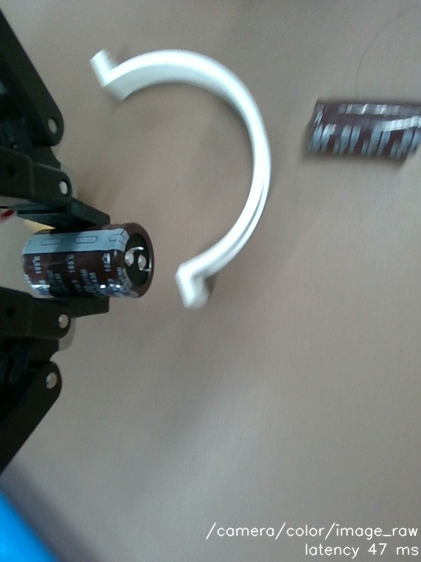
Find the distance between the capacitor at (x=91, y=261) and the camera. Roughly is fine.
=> About 5 in from the camera.
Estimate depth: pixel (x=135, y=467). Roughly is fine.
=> I'd estimate 11 in.
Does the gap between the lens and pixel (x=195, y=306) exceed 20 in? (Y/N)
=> N
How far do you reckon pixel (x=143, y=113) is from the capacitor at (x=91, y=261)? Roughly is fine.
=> Close to 7 in.
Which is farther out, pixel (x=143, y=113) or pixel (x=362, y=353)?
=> Pixel (x=143, y=113) sits farther back.
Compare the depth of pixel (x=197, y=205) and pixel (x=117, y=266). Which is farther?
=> Pixel (x=197, y=205), by depth.
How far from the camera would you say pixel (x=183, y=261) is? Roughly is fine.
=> Roughly 10 in from the viewpoint.
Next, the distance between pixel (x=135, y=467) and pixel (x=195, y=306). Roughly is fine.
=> Approximately 6 in.
